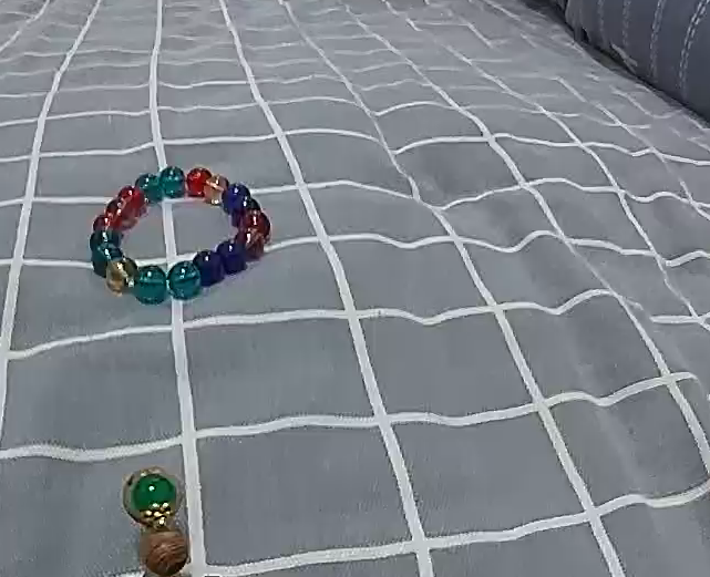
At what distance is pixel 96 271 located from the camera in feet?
0.650

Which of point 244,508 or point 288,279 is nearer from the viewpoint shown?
point 244,508

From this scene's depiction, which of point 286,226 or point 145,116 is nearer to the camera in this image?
point 286,226

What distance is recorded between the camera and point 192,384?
0.555 ft

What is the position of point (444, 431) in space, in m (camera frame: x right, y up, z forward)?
(0.024, -0.036, 0.173)

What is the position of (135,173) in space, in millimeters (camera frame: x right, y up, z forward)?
(-80, 45, 247)

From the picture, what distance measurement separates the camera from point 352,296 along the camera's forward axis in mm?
206

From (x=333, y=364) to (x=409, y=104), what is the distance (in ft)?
0.623

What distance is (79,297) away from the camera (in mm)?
188

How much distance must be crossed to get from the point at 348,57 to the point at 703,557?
0.331 m

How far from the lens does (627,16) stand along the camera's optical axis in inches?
19.01

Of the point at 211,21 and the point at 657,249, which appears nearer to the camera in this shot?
the point at 657,249

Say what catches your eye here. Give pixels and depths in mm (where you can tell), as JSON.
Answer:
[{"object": "multicolored bead bracelet", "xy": [181, 234]}, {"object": "bed", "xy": [491, 488], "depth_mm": 160}]

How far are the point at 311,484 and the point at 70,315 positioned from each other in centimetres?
8.6

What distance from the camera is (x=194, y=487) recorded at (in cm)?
14.5

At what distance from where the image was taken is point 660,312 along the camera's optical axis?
23.6cm

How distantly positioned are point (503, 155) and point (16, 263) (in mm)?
206

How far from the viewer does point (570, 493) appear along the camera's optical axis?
16.4cm
